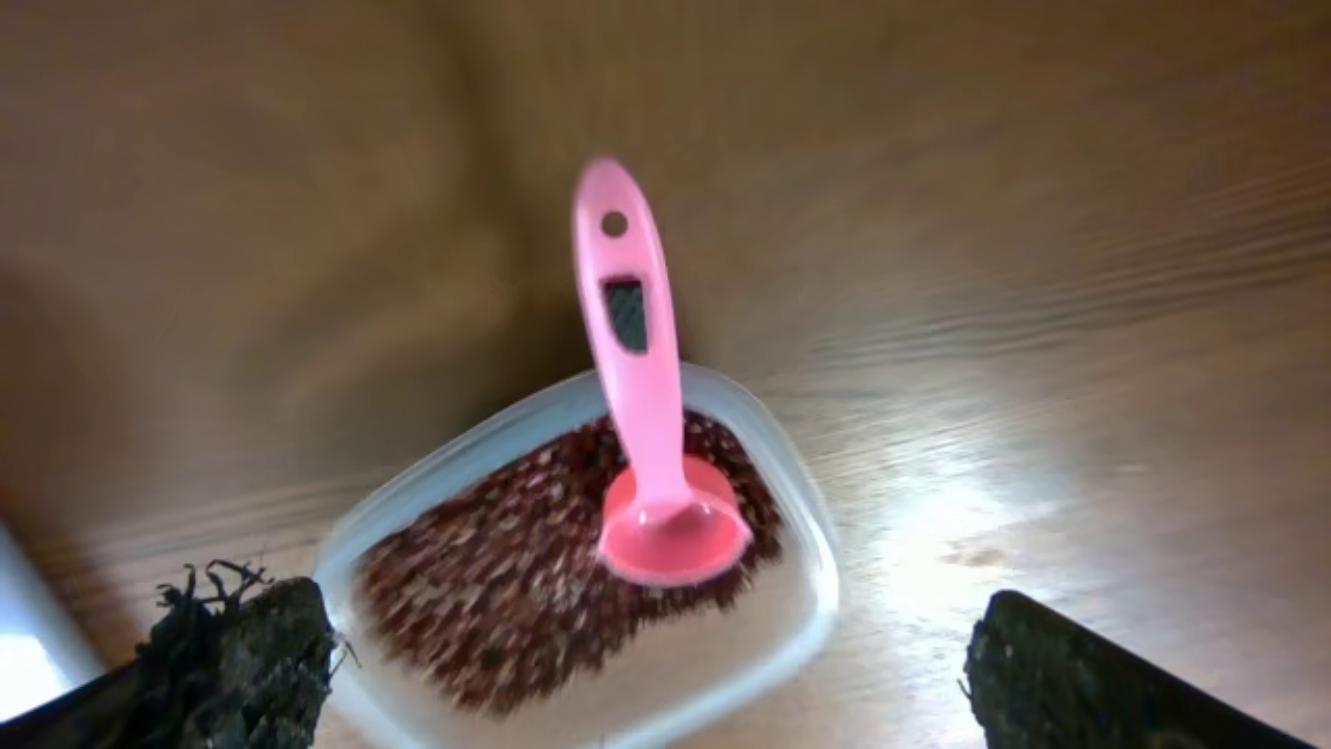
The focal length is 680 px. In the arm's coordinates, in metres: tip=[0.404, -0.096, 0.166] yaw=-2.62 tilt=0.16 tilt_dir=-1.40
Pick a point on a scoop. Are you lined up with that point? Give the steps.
Scoop: pixel (676, 533)
Spot straight below the gripper: (643, 415)
Error right in the picture ≈ 0.012 m
Error up in the picture ≈ -0.050 m
Picture right, in the arm's axes = (cos(yaw), sin(yaw)) = (cos(-2.62), sin(-2.62)) = (-0.867, -0.498)
Picture up, in the arm's axes = (-sin(yaw), cos(yaw)) = (0.498, -0.867)
Move = error right * picture right + error up * picture up = 0.012 * (-0.867, -0.498) + (-0.050) * (0.498, -0.867) = (-0.035, 0.037) m
New position = tip + move = (0.404, -0.096) + (-0.035, 0.037) = (0.369, -0.059) m
Length of the move = sqrt((-0.035)^2 + 0.037^2) = 0.051 m
Lined up (within 0.02 m)? 0.051 >= 0.02, so no
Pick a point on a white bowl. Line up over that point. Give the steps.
White bowl: pixel (710, 658)
Spot straight below the gripper: (643, 415)
Error right in the picture ≈ 0.023 m
Error up in the picture ≈ -0.096 m
Picture right, in the arm's axes = (cos(yaw), sin(yaw)) = (cos(-2.62), sin(-2.62)) = (-0.867, -0.498)
Picture up, in the arm's axes = (-sin(yaw), cos(yaw)) = (0.498, -0.867)
Move = error right * picture right + error up * picture up = 0.023 * (-0.867, -0.498) + (-0.096) * (0.498, -0.867) = (-0.068, 0.072) m
New position = tip + move = (0.404, -0.096) + (-0.068, 0.072) = (0.336, -0.024) m
Length of the move = sqrt((-0.068)^2 + 0.072^2) = 0.099 m
Lined up already (within 0.02 m)? 0.099 >= 0.02, so no
